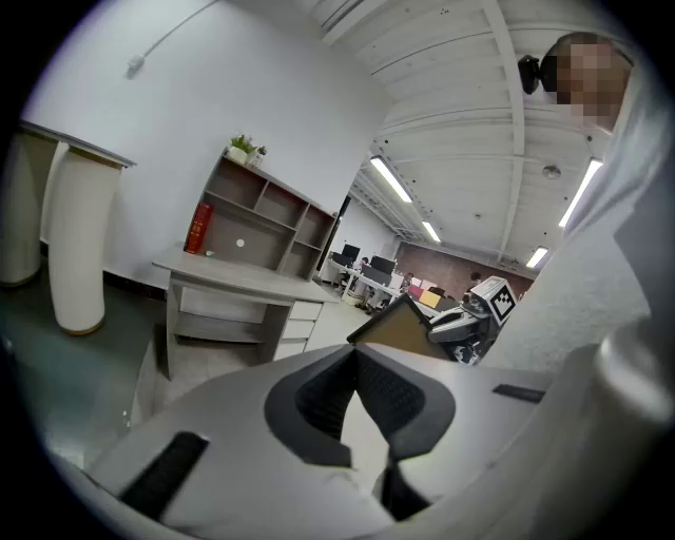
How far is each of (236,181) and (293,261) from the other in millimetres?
712

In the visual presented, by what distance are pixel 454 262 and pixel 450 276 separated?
49.8 centimetres

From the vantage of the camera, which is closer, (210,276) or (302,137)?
(210,276)

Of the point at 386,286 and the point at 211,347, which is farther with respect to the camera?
the point at 386,286

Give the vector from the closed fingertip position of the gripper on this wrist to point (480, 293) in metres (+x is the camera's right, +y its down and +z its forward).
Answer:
(0.270, -0.001, 0.151)

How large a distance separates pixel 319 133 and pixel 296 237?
85.5 cm

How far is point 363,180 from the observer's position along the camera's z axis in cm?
326.7

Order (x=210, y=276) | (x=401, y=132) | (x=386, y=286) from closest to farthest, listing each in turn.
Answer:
(x=210, y=276) → (x=401, y=132) → (x=386, y=286)

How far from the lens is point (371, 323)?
0.994 ft

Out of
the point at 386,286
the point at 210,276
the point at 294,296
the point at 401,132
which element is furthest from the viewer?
the point at 386,286

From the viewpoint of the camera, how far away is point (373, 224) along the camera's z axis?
4.868 metres

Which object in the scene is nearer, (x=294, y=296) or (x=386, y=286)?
(x=294, y=296)

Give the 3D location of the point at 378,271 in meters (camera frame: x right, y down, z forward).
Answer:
(0.774, 0.078, 3.429)

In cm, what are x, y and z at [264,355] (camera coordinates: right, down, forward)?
(-58.0, 65.1, 101.8)

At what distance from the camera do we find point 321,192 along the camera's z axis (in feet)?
3.998

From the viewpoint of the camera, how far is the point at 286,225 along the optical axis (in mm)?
1033

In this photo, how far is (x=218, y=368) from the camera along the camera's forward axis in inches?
31.64

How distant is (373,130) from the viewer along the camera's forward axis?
4.223ft

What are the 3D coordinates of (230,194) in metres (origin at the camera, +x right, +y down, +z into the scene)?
(-0.704, -0.462, 0.826)

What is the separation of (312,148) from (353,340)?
1319 millimetres

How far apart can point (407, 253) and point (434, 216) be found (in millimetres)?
1991

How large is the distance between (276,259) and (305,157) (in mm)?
812

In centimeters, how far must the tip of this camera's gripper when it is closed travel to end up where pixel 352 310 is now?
353.5

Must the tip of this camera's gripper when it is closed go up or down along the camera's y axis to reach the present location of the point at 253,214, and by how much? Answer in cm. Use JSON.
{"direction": "up", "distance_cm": 40.6}

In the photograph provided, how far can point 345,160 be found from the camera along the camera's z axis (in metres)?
1.243

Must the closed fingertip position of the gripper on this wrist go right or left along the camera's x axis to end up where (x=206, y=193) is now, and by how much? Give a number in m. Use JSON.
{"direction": "left", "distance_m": 0.772}

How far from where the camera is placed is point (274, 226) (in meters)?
1.070
